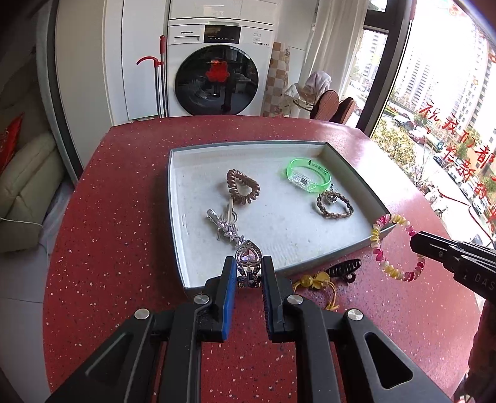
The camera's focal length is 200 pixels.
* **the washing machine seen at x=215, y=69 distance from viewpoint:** 900 millimeters
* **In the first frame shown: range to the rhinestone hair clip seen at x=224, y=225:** 216 millimeters
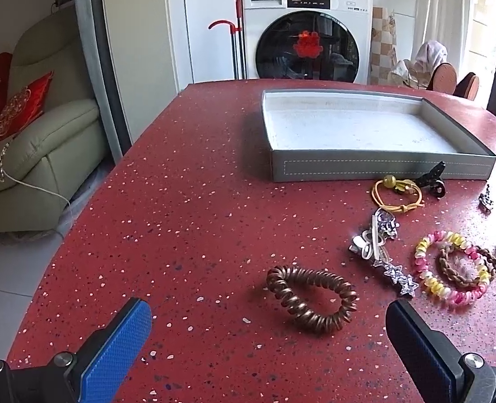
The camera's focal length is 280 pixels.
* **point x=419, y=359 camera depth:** 69 millimeters
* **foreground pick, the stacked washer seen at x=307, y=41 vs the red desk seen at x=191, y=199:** the red desk
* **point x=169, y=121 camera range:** 447 millimeters
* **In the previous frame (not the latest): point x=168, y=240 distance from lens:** 207 millimeters
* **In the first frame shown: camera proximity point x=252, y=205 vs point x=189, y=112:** point x=252, y=205
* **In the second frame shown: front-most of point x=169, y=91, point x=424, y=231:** point x=424, y=231
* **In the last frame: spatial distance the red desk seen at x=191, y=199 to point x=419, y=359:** 236 millimeters
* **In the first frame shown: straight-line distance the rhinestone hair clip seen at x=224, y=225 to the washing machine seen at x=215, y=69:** 1043 millimeters
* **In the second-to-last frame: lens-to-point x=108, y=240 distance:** 193 millimeters
